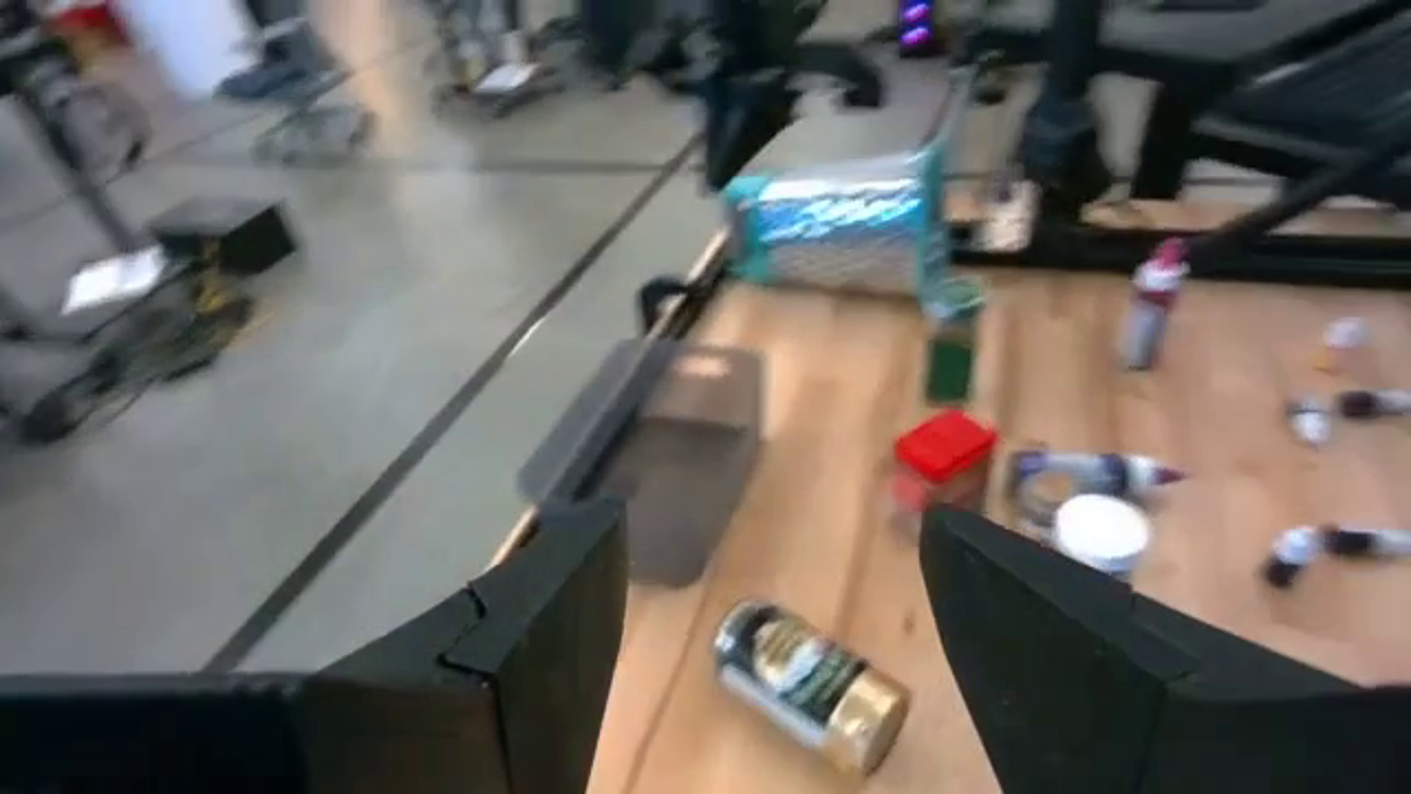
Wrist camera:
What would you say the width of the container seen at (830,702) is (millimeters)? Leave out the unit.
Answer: 55
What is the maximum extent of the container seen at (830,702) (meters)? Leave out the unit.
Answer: 0.110
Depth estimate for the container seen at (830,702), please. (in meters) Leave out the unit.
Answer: 0.367
